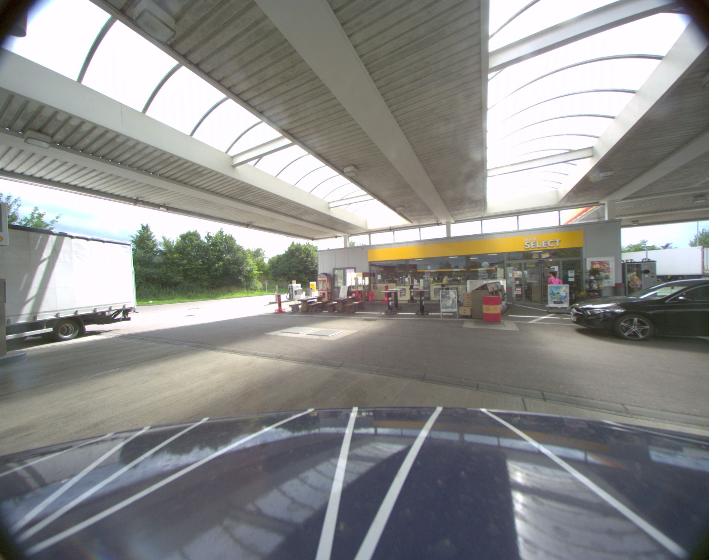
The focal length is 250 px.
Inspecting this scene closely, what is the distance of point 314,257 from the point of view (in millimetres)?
43616

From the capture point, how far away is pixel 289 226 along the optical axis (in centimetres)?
1472

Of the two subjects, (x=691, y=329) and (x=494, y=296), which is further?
(x=494, y=296)

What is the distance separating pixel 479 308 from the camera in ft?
30.8

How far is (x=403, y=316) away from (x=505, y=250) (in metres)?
6.99

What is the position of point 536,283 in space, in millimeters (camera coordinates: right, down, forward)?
(10630, 23, 14679)

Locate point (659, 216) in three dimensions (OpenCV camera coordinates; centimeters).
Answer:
(1873, -406, 1537)

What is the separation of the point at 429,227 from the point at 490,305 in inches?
327

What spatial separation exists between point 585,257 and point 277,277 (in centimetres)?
3728

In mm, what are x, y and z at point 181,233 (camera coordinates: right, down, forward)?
(-20888, -5957, 29818)

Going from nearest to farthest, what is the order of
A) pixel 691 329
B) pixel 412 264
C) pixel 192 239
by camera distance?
pixel 691 329, pixel 412 264, pixel 192 239

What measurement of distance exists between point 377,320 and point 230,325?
6755mm

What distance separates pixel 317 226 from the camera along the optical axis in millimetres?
14704

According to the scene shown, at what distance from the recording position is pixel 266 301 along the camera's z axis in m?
24.6

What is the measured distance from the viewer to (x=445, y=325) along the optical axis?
9157 millimetres

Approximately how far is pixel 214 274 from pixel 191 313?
571 inches

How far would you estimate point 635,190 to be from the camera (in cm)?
983

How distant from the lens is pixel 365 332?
8.56 m

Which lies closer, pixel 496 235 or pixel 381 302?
pixel 496 235

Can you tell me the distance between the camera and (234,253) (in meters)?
32.6

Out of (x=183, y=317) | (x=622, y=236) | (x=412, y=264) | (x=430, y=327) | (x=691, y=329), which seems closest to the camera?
(x=691, y=329)

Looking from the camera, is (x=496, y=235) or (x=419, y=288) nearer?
(x=496, y=235)

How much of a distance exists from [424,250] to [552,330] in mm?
8651
